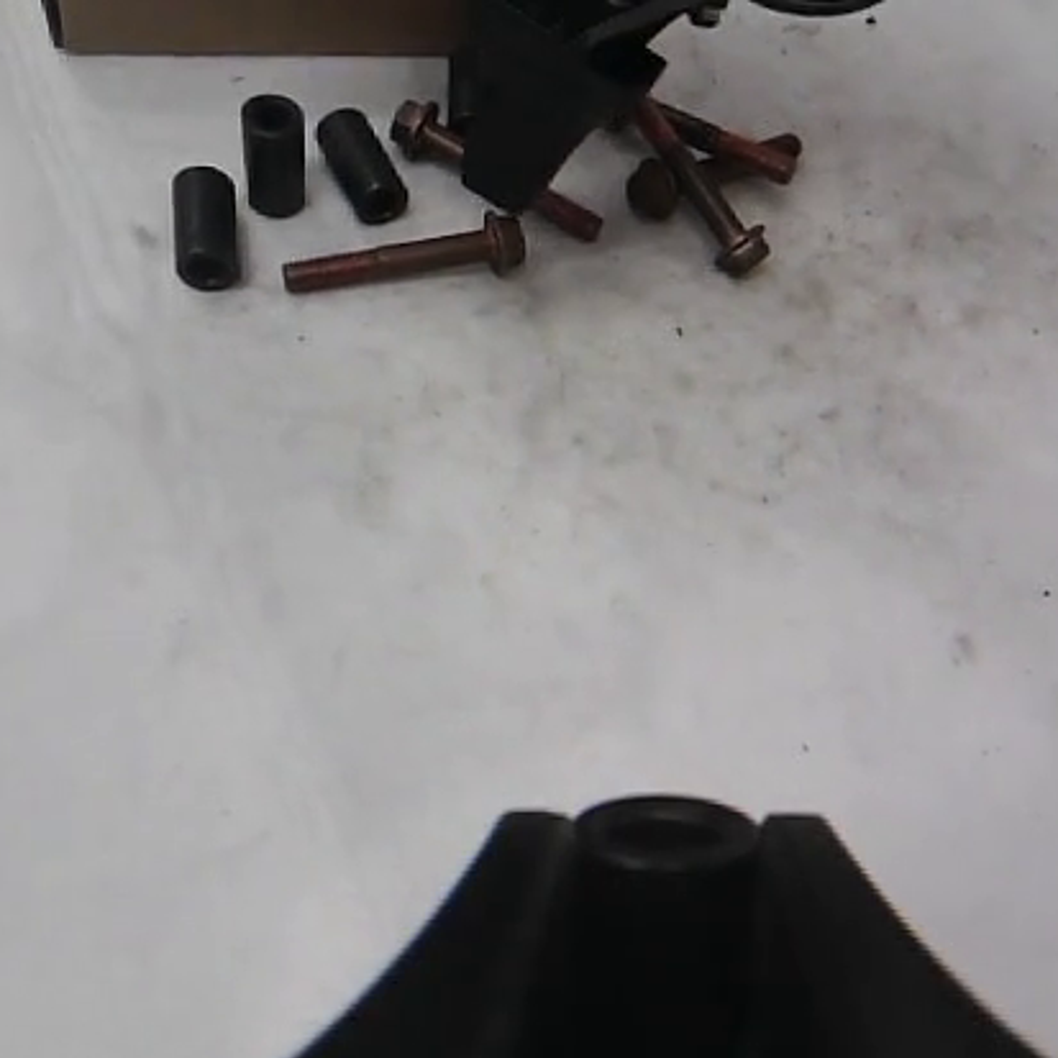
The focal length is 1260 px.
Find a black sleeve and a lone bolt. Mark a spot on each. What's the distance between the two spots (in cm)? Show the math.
Black sleeve: at (657, 1025), depth: about 10.7 cm
Lone bolt: at (403, 254), depth: about 38.2 cm
Offset across the image: about 15.1 cm
Depth offset = 38.2 - 10.7 = 27.5 cm
Distance = sqrt(offset across the image^2 + depth offset^2) = sqrt(15.1^2 + 27.5^2) = 31.4 cm
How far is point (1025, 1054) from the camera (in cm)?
7.8
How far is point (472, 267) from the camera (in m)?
0.398
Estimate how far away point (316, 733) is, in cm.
31.7
